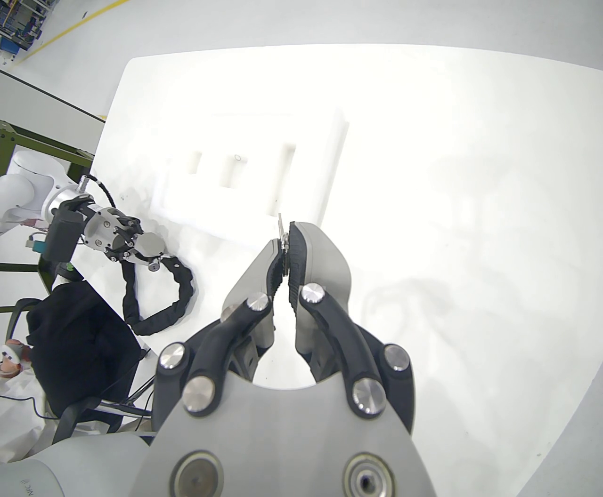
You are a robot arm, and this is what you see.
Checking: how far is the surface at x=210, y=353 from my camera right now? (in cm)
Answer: 6.9 cm, roughly.
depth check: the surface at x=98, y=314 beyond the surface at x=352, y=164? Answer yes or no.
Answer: Yes.
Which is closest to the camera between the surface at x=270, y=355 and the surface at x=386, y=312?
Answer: The surface at x=386, y=312, it seems.
